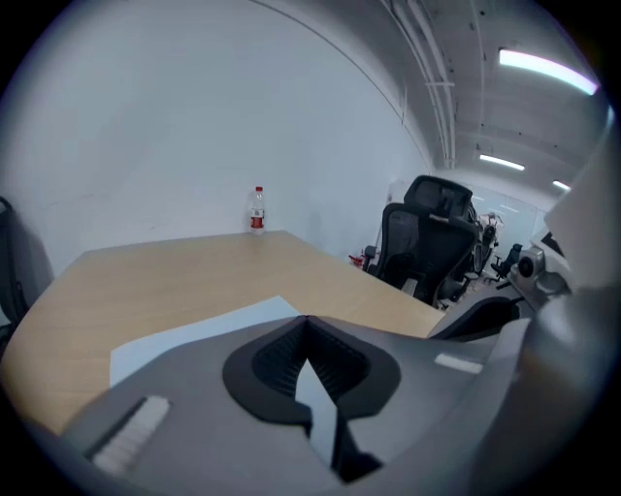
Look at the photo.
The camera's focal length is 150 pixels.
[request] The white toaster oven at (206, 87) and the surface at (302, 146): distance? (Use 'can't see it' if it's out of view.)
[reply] can't see it
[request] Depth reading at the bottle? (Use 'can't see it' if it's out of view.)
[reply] 63.8 centimeters
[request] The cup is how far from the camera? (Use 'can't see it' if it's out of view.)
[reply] can't see it
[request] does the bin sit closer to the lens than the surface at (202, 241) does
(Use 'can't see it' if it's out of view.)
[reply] can't see it
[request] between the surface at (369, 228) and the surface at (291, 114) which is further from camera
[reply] the surface at (369, 228)
